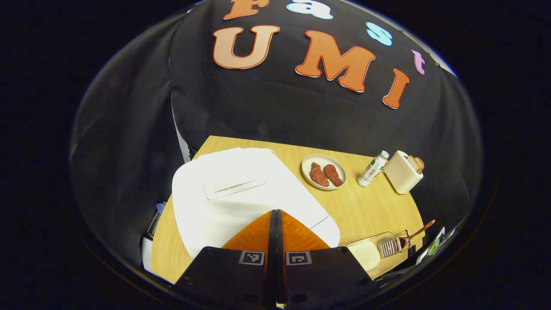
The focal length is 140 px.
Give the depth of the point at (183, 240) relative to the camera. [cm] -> 12.5
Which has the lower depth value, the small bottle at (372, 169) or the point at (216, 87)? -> small bottle at (372, 169)
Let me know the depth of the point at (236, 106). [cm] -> 63.0
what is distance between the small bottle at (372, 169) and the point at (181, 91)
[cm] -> 105.3
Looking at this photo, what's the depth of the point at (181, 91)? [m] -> 0.568
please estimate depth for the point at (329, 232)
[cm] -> 16.8
